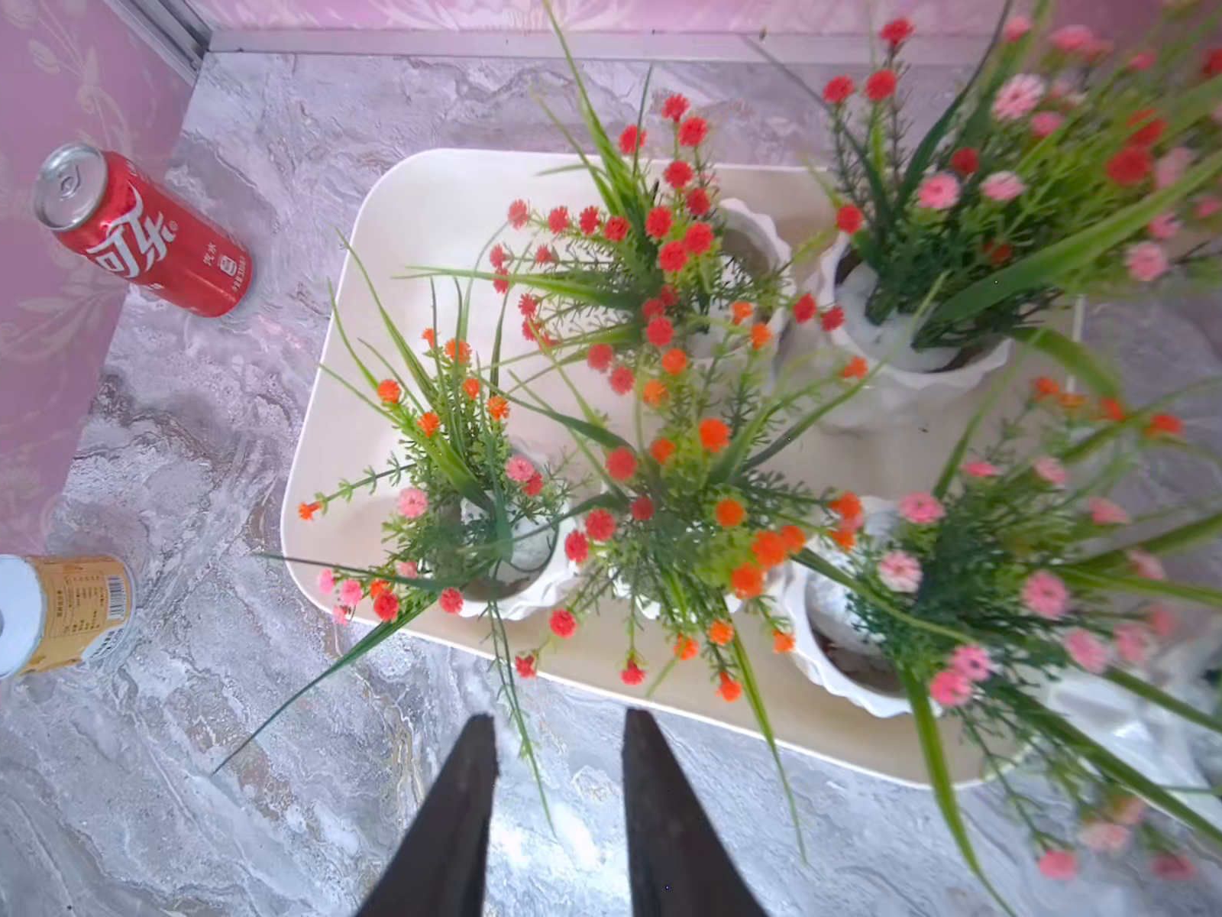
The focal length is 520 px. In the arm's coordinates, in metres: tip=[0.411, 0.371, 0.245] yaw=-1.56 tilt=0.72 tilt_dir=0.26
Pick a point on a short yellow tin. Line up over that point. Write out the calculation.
Short yellow tin: pixel (50, 614)
Spot straight below the gripper: (631, 631)
Gap right in the picture ≈ -0.367 m
Gap up in the picture ≈ 0.004 m
Picture right, in the arm's axes = (cos(yaw), sin(yaw)) = (cos(-1.56), sin(-1.56)) = (0.011, -1.000)
Picture up, in the arm's axes = (-sin(yaw), cos(yaw)) = (1.000, 0.011)
Move = gap right × picture right + gap up × picture up = -0.367 × (0.011, -1.000) + 0.004 × (1.000, 0.011) = (0.000, 0.367) m
Goal = tip + move = (0.411, 0.371) + (0.000, 0.367) = (0.411, 0.738) m
Distance to move = √(0.000² + 0.367²) = 0.367 m
Lined up to begin with (within 0.02 m)? 0.367 ≥ 0.02, so no
